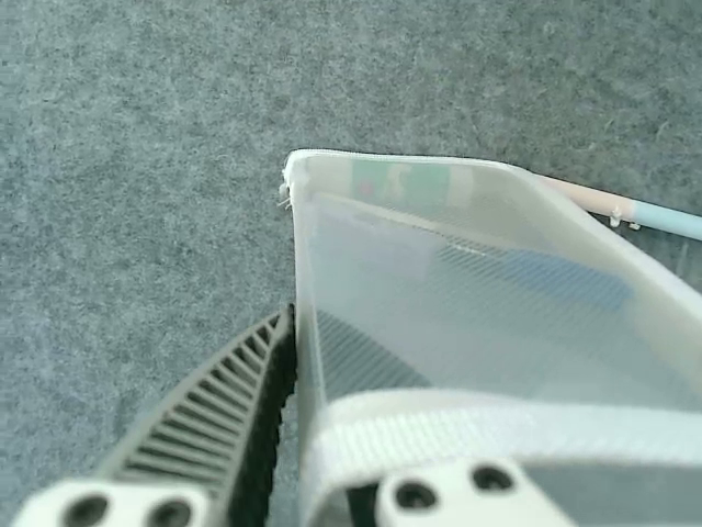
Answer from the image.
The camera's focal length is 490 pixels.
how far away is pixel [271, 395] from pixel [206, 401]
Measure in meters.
0.015 m
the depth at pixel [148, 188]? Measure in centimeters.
27.1 cm
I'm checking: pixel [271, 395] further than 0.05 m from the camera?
yes
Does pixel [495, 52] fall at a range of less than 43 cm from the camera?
yes
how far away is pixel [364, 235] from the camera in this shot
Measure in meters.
0.243 m
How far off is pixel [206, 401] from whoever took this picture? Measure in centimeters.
9.4 cm
